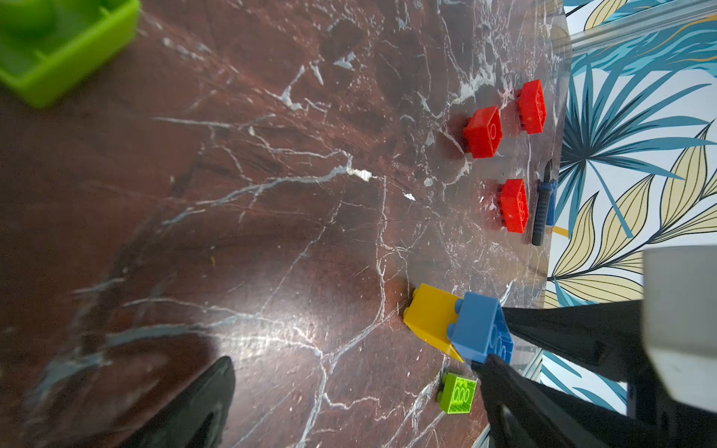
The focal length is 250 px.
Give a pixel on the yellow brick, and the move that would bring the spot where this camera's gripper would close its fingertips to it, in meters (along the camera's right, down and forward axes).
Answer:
(428, 314), offset (0.050, 0.010, 0.082)

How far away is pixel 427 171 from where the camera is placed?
20.2cm

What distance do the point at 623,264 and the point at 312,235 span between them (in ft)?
2.571

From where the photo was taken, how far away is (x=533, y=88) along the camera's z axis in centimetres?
33.3

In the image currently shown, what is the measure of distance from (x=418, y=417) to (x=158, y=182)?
0.258 meters

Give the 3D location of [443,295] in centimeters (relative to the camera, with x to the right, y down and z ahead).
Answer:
(6.1, 4.8, 17.9)

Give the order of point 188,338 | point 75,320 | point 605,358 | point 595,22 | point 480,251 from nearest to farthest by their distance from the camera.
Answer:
point 75,320 < point 188,338 < point 605,358 < point 480,251 < point 595,22

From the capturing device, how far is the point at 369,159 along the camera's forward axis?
15.5 cm

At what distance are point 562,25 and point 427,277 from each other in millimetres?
635

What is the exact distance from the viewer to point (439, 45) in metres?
0.200

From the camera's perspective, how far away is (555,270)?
26.30 inches

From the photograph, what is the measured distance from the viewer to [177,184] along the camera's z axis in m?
0.089

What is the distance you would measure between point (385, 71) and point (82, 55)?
0.457ft

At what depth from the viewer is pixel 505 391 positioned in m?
0.080

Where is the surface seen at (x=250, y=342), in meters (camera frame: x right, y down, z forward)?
(-0.048, 0.050, 0.112)

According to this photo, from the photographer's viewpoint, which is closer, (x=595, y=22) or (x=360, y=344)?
(x=360, y=344)

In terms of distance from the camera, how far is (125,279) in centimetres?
8.1

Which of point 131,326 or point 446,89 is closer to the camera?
point 131,326
